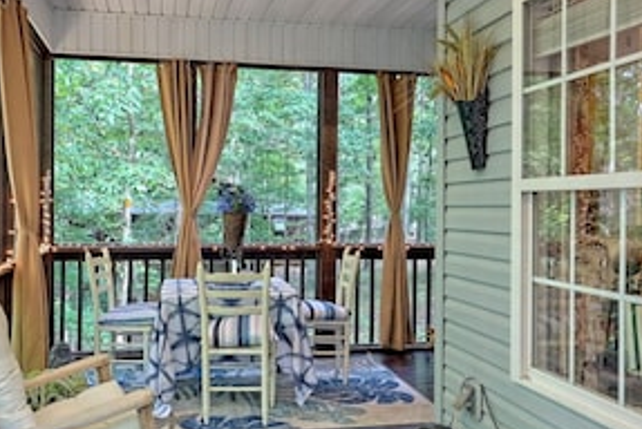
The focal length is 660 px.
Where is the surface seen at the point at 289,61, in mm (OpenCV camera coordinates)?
(-287, -1373, 5976)

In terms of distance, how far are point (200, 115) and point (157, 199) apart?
855mm

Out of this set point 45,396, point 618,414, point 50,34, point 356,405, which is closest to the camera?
point 618,414

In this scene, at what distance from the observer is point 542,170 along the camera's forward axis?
269 centimetres

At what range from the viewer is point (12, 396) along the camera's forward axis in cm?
220

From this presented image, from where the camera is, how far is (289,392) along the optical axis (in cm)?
466

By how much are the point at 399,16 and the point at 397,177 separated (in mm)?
1411

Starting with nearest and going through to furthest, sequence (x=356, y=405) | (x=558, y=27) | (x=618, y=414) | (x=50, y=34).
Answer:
1. (x=618, y=414)
2. (x=558, y=27)
3. (x=356, y=405)
4. (x=50, y=34)

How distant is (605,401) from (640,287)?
0.43 meters

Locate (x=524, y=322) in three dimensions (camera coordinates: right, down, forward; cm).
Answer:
(84, 45, 278)

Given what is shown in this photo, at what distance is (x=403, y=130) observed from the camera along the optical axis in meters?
6.15

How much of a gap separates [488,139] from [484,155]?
0.08 m

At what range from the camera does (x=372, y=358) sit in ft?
18.9

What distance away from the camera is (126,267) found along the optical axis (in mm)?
5801

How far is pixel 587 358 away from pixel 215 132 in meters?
4.10

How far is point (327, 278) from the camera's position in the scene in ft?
20.2

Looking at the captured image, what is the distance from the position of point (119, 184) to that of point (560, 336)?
4395 mm

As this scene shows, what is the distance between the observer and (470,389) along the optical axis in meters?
3.16

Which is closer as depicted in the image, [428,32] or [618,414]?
[618,414]

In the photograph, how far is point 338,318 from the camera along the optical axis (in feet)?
16.3

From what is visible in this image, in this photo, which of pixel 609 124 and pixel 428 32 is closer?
pixel 609 124

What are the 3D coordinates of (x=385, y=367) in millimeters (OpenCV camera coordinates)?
(528, 1262, 5470)

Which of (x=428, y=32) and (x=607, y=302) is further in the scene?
(x=428, y=32)
